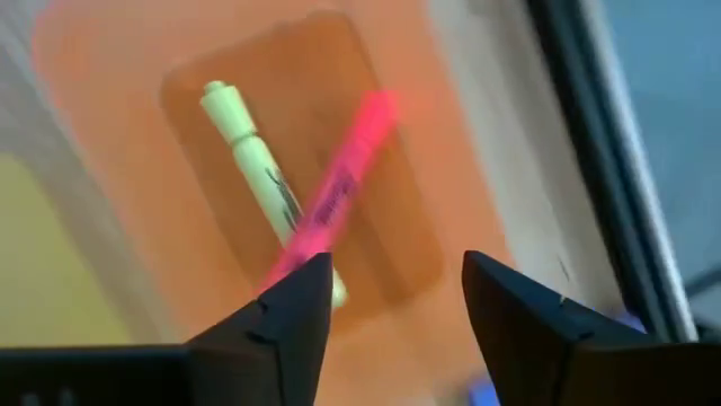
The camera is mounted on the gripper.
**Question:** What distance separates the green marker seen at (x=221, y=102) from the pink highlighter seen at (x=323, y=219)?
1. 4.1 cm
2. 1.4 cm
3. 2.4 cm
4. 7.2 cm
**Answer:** 4

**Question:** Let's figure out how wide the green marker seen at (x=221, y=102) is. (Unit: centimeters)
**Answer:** 1.6 cm

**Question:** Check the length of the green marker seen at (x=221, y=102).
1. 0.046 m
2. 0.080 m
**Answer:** 2

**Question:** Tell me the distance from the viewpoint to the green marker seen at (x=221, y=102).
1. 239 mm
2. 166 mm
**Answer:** 2

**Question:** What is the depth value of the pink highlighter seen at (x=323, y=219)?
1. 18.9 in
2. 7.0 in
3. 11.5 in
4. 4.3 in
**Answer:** 2

